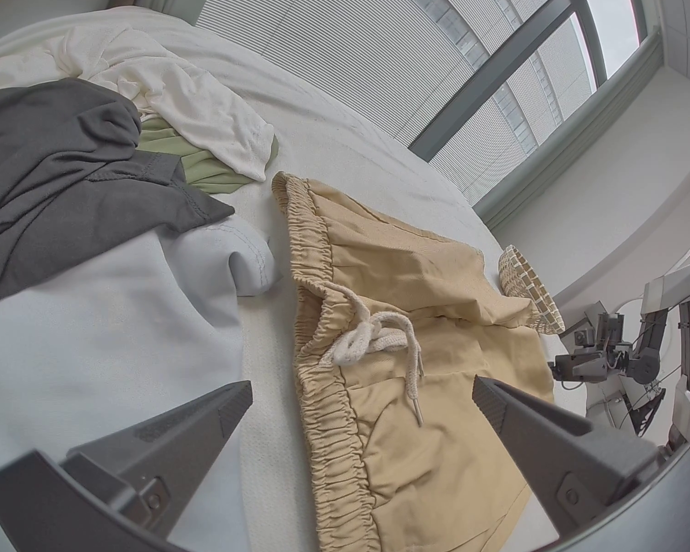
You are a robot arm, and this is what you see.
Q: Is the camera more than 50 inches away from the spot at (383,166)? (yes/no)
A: no
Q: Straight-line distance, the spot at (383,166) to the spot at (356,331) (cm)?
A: 50.0 centimeters
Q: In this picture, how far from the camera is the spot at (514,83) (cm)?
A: 93.6 centimeters
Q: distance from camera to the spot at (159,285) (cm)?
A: 9.5 centimeters
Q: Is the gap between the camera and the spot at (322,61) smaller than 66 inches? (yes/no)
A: yes
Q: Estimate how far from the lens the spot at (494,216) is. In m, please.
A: 1.634 meters
